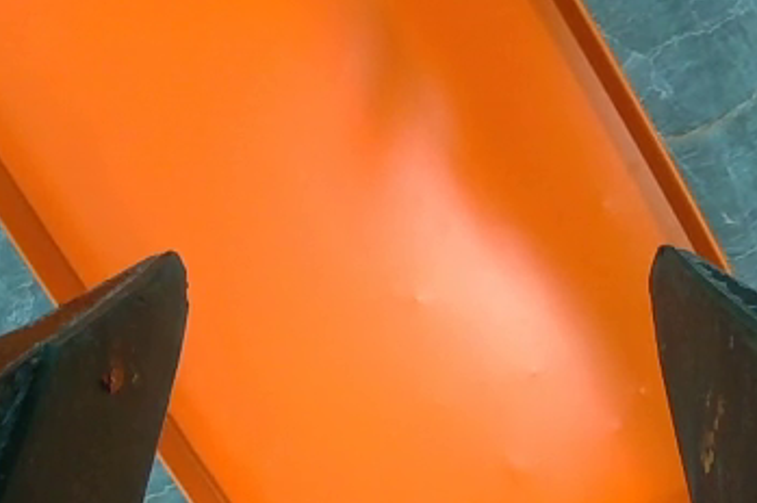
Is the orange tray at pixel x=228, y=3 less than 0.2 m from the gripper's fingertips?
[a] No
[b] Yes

b

